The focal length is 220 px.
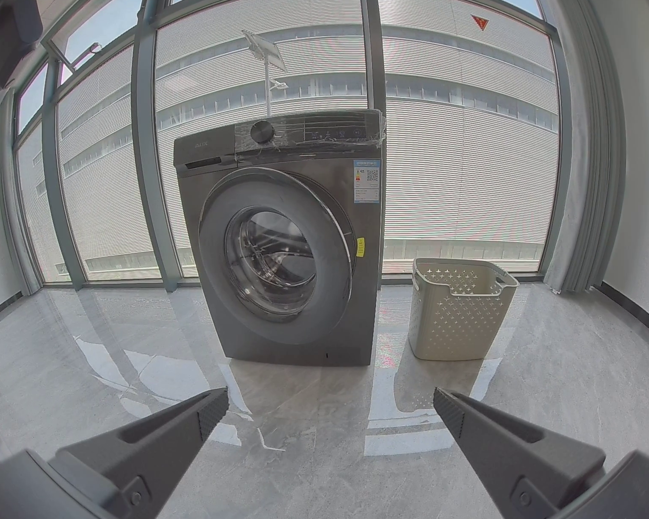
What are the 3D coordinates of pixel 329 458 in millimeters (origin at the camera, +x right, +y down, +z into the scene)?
(12, 532, 455)

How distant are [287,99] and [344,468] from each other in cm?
164.8

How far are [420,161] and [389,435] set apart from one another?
1333 millimetres

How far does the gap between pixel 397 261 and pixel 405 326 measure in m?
0.537

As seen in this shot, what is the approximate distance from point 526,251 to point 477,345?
4.002 feet

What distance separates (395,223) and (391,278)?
1.156 feet

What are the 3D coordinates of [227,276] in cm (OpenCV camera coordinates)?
(-31.2, 5.2, 67.7)

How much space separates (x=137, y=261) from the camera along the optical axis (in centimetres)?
154.6

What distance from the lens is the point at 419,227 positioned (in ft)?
4.369

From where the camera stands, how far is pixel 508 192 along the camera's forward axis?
1200mm

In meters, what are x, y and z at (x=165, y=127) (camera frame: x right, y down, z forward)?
(-1.067, -0.914, 1.184)

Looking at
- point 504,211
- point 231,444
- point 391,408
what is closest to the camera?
point 231,444

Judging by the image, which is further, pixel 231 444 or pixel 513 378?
pixel 513 378

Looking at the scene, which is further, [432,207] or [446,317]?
[432,207]

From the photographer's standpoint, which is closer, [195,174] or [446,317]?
[195,174]

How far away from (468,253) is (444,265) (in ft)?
2.330

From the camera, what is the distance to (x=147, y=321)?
42.50 inches

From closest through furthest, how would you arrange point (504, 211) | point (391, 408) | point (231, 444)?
point (231, 444) < point (391, 408) < point (504, 211)

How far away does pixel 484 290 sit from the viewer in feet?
2.740

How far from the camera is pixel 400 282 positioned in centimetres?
141.2

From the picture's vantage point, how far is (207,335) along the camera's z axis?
0.975 meters

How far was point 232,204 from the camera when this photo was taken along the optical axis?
0.594 m

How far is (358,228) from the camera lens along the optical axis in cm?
58.7
